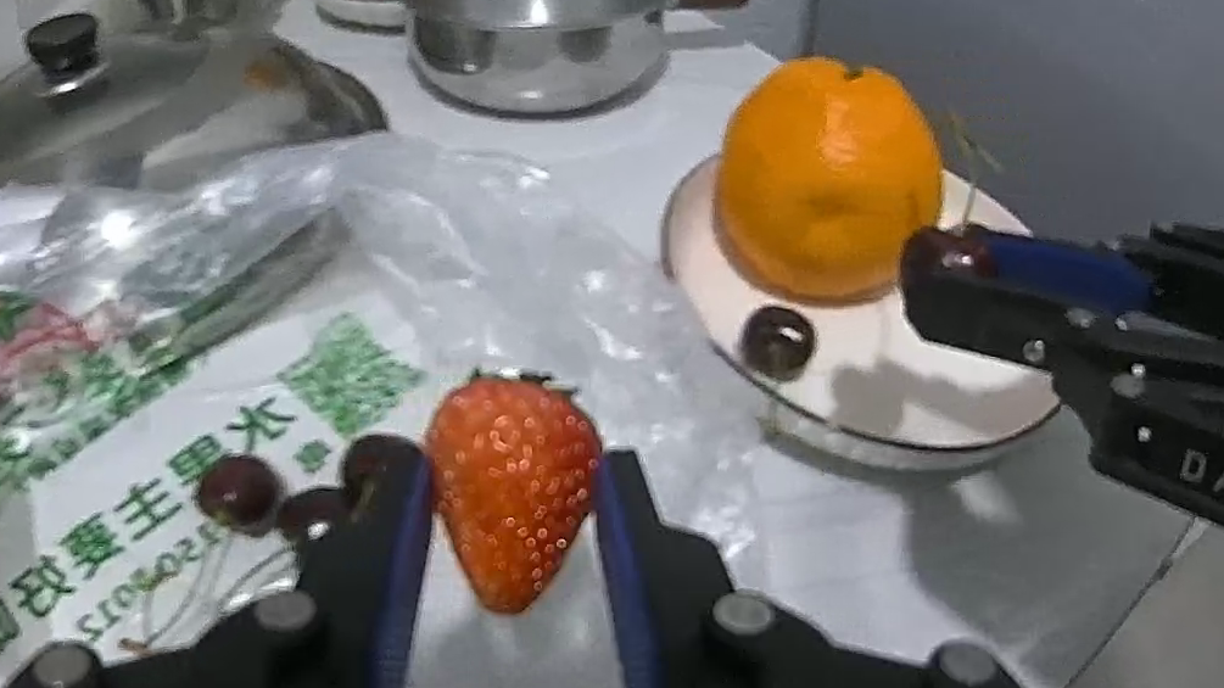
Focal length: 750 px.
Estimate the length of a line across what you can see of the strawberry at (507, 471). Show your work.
Real size ≈ 4.1 cm
Opposite edges: (481, 605), (527, 374)
Size in the image = sqrt((527 - 481)^2 + (605 - 374)^2) = 236 px
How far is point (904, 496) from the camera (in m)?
0.23
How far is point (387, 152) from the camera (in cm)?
26.5
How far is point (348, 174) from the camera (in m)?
0.26
